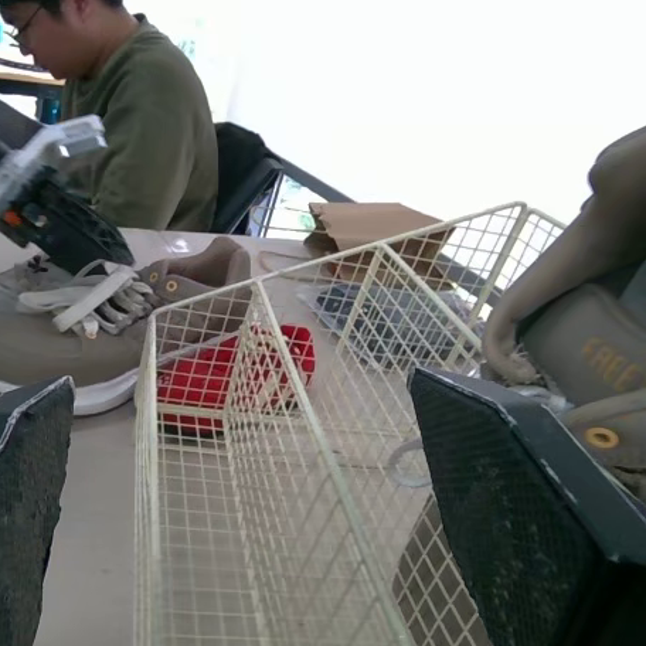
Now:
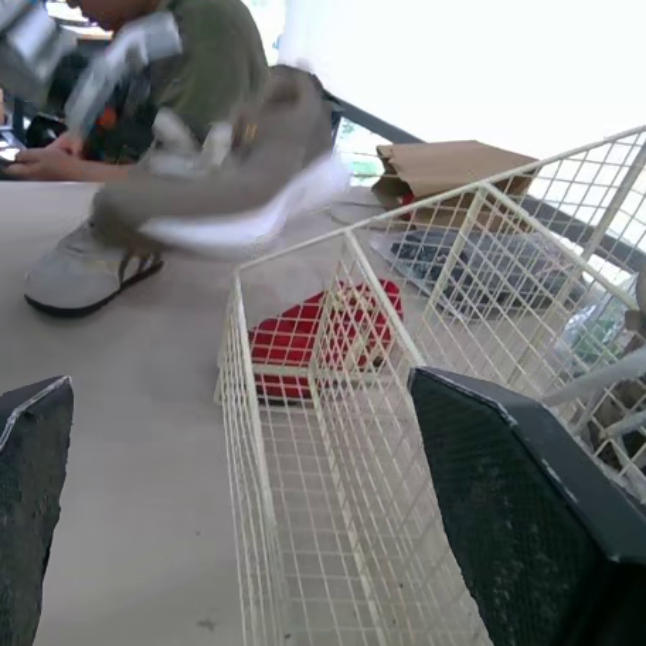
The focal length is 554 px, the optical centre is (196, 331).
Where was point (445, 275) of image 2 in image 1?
[349, 326]
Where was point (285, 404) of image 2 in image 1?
[198, 444]
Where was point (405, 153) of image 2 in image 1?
[335, 211]
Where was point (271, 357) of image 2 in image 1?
[187, 399]
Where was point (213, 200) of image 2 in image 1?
moved
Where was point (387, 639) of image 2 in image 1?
out of view
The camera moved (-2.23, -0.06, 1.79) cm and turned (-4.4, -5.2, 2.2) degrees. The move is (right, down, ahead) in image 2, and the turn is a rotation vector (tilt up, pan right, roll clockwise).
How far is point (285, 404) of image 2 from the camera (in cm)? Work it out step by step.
Same point in image 1: (198, 444)
Lens distortion: small
With the camera's turn undone = (198, 444) rotated by (4.4, 5.2, -2.2) degrees = (252, 400)
Shift in x = 252 - 285 = -33 px
Pixels from centre = 252 - 196 = 56 px
Depth = (focal length * move right - pixels from centre * move ahead) / shift = (554 * (-2.23) - 56 * 1.79) / (-33) = (-1235.42 - 100.24) / (-33) = -1335.66 / (-33) = 40.5 cm
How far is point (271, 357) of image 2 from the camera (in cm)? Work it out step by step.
Same point in image 1: (187, 399)
Lens distortion: small
With the camera's turn undone = (187, 399) rotated by (4.4, 5.2, -2.2) degrees = (239, 356)
Shift in x = 239 - 271 = -32 px
Pixels from centre = 239 - 196 = 43 px
Depth = (focal length * move right - pixels from centre * move ahead) / shift = (554 * (-2.23) - 43 * 1.79) / (-32) = (-1235.42 - 76.97) / (-32) = -1312.39 / (-32) = 41.0 cm
